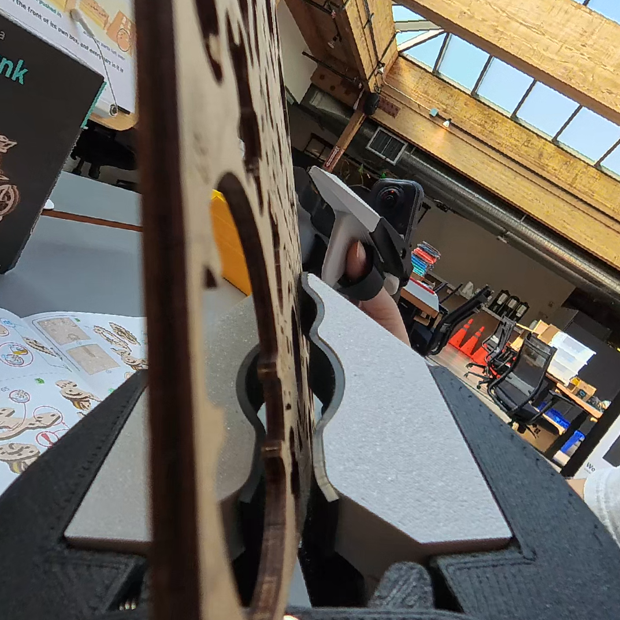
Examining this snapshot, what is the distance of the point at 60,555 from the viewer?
2.42 inches

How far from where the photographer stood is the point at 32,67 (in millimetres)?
281

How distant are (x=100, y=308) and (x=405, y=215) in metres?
0.28

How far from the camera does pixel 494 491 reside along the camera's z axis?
71 millimetres

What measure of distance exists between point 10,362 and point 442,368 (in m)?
0.26

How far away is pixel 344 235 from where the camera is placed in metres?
0.31

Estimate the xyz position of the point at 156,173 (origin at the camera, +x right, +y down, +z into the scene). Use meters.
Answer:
(-0.013, -0.011, 0.039)

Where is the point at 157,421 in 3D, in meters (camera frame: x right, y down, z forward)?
(-0.013, 0.009, 0.038)

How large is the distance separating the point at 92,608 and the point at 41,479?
0.02 metres

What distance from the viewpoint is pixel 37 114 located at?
303 mm

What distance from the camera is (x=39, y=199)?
1.139 feet

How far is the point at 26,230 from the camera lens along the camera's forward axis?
354 mm

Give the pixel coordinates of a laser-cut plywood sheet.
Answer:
[218, 188]

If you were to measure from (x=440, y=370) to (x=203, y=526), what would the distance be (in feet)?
0.22

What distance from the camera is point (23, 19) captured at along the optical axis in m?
0.41
